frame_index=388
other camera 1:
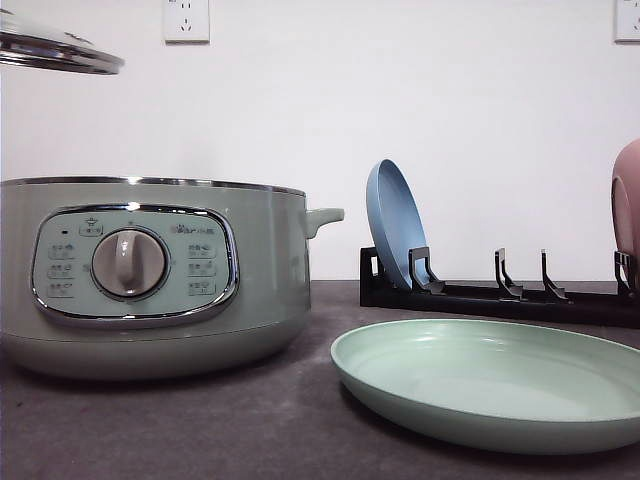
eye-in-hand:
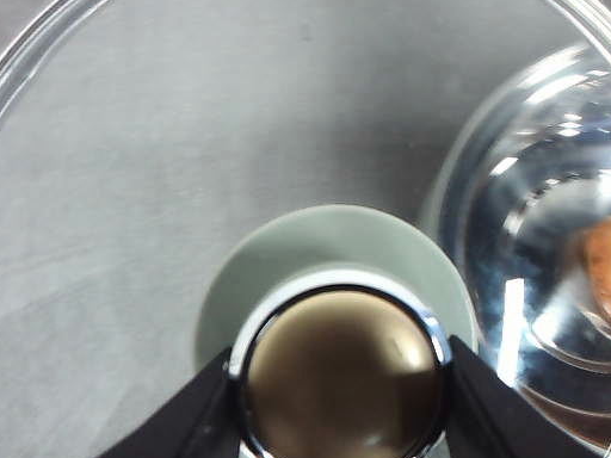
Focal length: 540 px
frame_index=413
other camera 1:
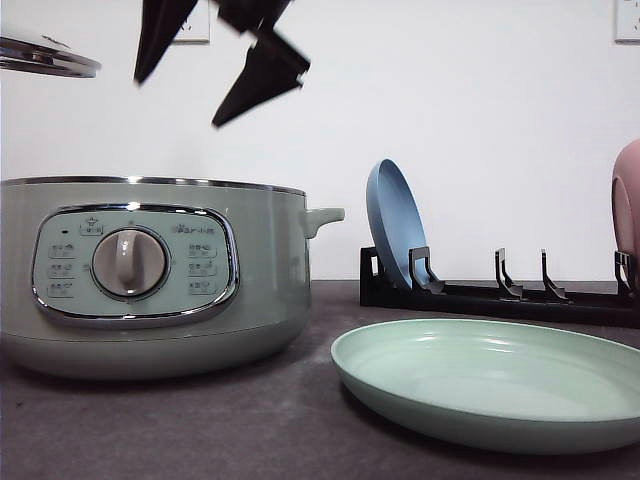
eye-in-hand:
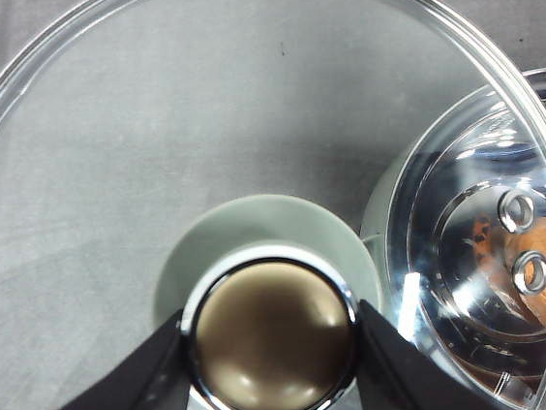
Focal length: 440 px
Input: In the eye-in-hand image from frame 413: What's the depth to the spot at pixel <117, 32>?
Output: Somewhere near 19.4 inches.
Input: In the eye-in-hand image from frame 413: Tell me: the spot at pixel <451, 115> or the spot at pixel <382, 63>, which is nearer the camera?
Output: The spot at pixel <451, 115> is the nearer one.
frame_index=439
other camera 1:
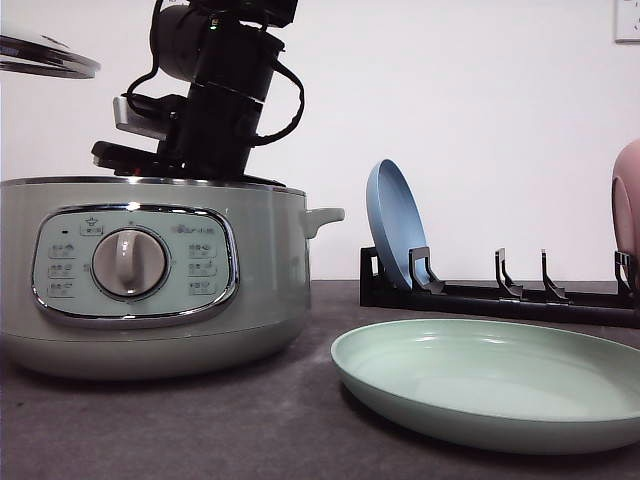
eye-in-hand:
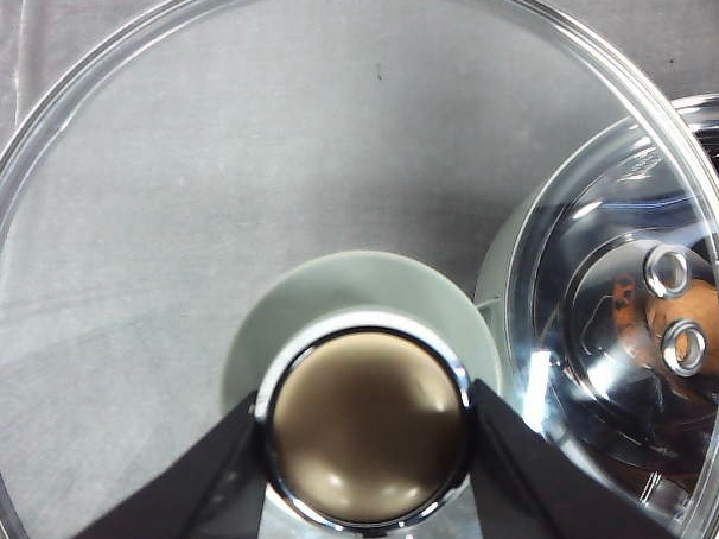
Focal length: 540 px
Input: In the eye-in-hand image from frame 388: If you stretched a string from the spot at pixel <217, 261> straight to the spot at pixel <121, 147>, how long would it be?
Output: Roughly 5.3 inches in a straight line.
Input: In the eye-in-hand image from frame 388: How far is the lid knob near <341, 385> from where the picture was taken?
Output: Its depth is about 4.0 inches.
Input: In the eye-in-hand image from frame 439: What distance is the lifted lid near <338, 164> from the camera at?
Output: 18.0 inches, roughly.
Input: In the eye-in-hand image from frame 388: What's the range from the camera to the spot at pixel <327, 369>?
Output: 4.0 inches, roughly.
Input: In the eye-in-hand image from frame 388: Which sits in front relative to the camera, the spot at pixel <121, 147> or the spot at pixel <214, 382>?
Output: The spot at pixel <214, 382> is closest.
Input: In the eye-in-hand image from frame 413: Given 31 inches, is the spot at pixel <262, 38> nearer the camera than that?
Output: Yes
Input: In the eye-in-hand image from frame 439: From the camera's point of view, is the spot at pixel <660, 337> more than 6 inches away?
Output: Yes
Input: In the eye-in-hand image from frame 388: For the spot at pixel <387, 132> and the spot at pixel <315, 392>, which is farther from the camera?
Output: It's the spot at pixel <387, 132>.
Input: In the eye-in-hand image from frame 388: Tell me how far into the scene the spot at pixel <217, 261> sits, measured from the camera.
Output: Estimated at 17.8 inches.
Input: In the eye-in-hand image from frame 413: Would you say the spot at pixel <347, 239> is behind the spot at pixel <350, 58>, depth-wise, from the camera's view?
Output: No
